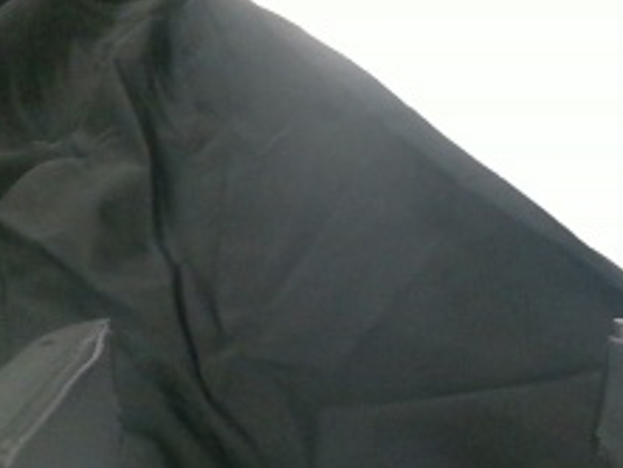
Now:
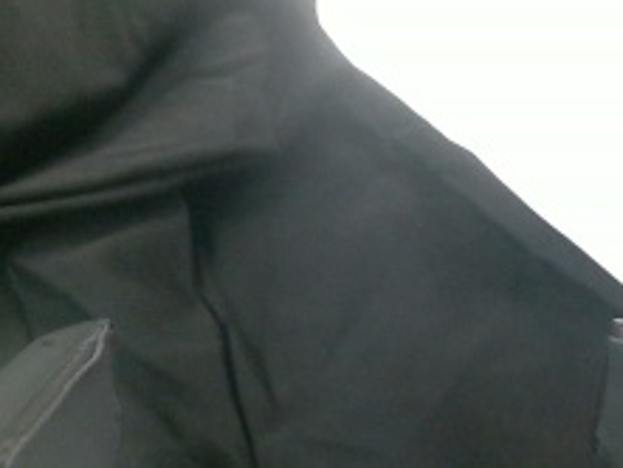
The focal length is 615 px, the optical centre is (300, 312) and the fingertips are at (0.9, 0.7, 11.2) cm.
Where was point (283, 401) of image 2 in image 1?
[228, 327]
